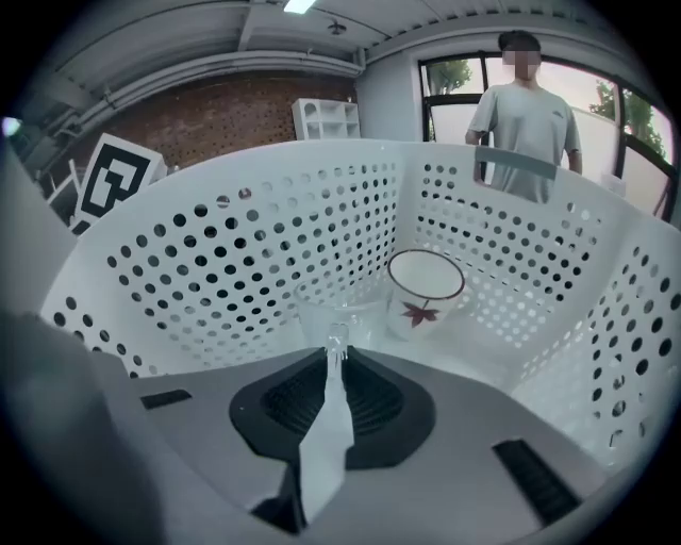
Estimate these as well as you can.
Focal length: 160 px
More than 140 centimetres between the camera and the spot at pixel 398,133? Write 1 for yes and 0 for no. 1
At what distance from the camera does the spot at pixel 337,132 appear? 202.7 centimetres
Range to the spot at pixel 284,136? 183.8 centimetres
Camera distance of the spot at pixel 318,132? 185.9 centimetres
